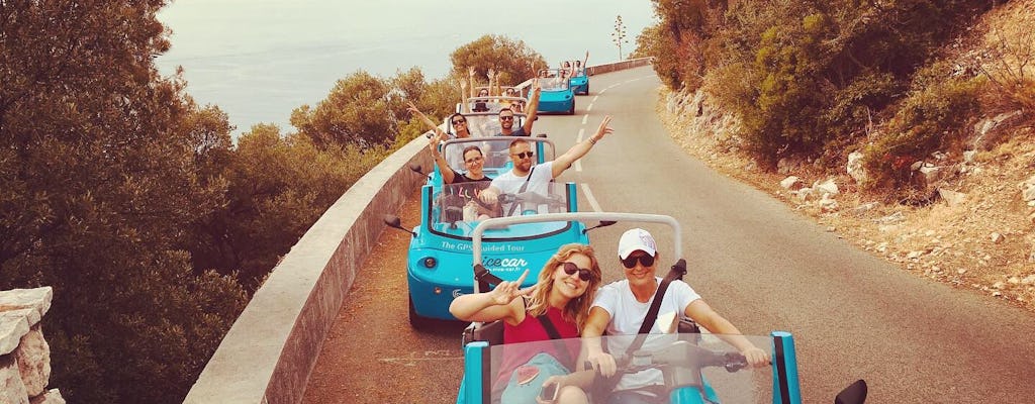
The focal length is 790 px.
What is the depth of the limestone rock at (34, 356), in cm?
363.3
